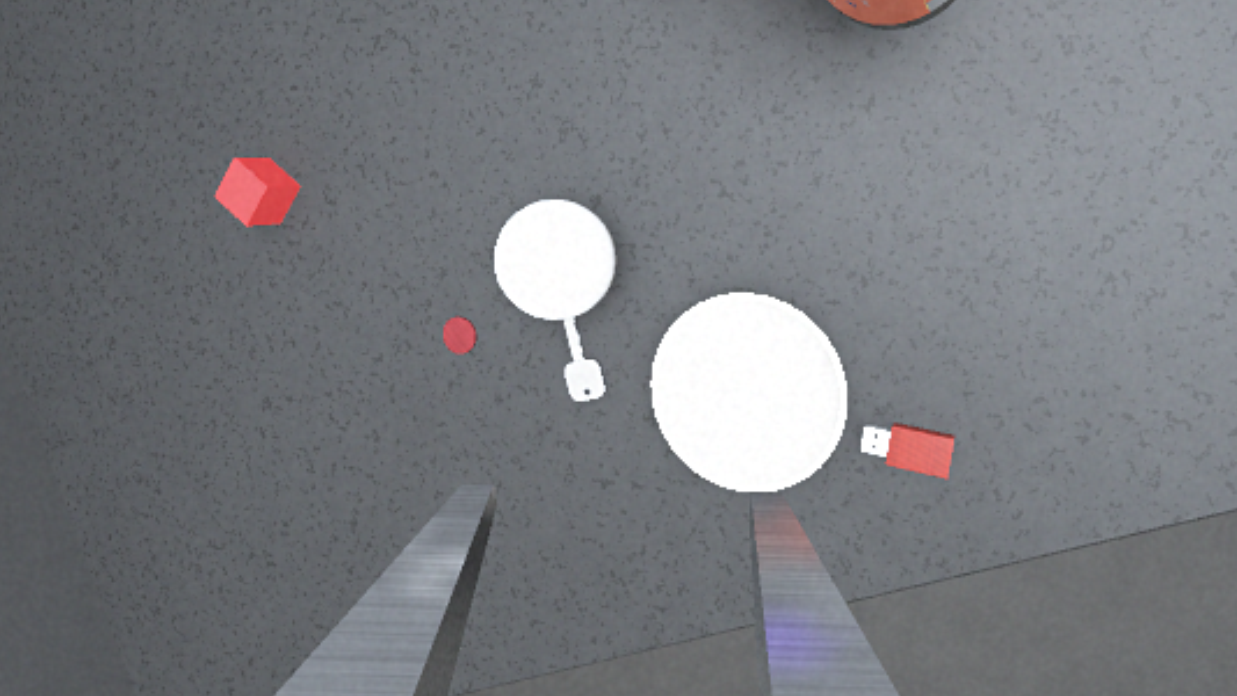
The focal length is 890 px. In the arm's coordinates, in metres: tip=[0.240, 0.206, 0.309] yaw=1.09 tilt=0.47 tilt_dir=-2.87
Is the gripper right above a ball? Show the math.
Ball: pixel (555, 258)
Going straight down, the gripper lands at: (850, 304)
Offset right in the image ≈ -0.122 m
Offset up in the image ≈ 0.018 m
Image right, in the arm's axes = (cos(yaw), sin(yaw)) = (cos(1.09), sin(1.09)) = (0.462, 0.887)
Image up, in the arm's axes = (-sin(yaw), cos(yaw)) = (-0.887, 0.462)
Move = offset right · image right + offset up · image up = -0.122 · (0.462, 0.887) + 0.018 · (-0.887, 0.462) = (-0.072, -0.100) m
New position = tip + move = (0.240, 0.206) + (-0.072, -0.100) = (0.168, 0.106) m
Distance to move = √((-0.072)² + (-0.100)²) = 0.123 m
Lined up (within 0.02 m)? 0.123 ≥ 0.02, so no
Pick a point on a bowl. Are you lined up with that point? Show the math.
Bowl: pixel (748, 393)
Going straight down, the gripper lands at: (850, 304)
Offset right in the image ≈ -0.045 m
Offset up in the image ≈ -0.045 m
Image right, in the arm's axes = (cos(yaw), sin(yaw)) = (cos(1.09), sin(1.09)) = (0.462, 0.887)
Image up, in the arm's axes = (-sin(yaw), cos(yaw)) = (-0.887, 0.462)
Move = offset right · image right + offset up · image up = -0.045 · (0.462, 0.887) + (-0.045) · (-0.887, 0.462) = (0.019, -0.061) m
New position = tip + move = (0.240, 0.206) + (0.019, -0.061) = (0.259, 0.145) m
Distance to move = √(0.019² + (-0.061)²) = 0.064 m
Lined up (within 0.02 m)? 0.064 ≥ 0.02, so no
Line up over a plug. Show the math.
Plug: pixel (910, 448)
Going straight down, the gripper lands at: (850, 304)
Offset right in the image ≈ 0.031 m
Offset up in the image ≈ -0.062 m
Image right, in the arm's axes = (cos(yaw), sin(yaw)) = (cos(1.09), sin(1.09)) = (0.462, 0.887)
Image up, in the arm's axes = (-sin(yaw), cos(yaw)) = (-0.887, 0.462)
Move = offset right · image right + offset up · image up = 0.031 · (0.462, 0.887) + (-0.062) · (-0.887, 0.462) = (0.069, -0.001) m
New position = tip + move = (0.240, 0.206) + (0.069, -0.001) = (0.309, 0.205) m
Distance to move = √(0.069² + (-0.001)²) = 0.069 m
Lined up already (within 0.02 m)? 0.069 ≥ 0.02, so no
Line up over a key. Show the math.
Key: pixel (583, 367)
Going straight down, the gripper lands at: (850, 304)
Offset right in the image ≈ -0.132 m
Offset up in the image ≈ -0.042 m
Image right, in the arm's axes = (cos(yaw), sin(yaw)) = (cos(1.09), sin(1.09)) = (0.462, 0.887)
Image up, in the arm's axes = (-sin(yaw), cos(yaw)) = (-0.887, 0.462)
Move = offset right · image right + offset up · image up = -0.132 · (0.462, 0.887) + (-0.042) · (-0.887, 0.462) = (-0.024, -0.136) m
New position = tip + move = (0.240, 0.206) + (-0.024, -0.136) = (0.216, 0.070) m
Distance to move = √((-0.024)² + (-0.136)²) = 0.138 m
Lined up already (within 0.02 m)? 0.138 ≥ 0.02, so no
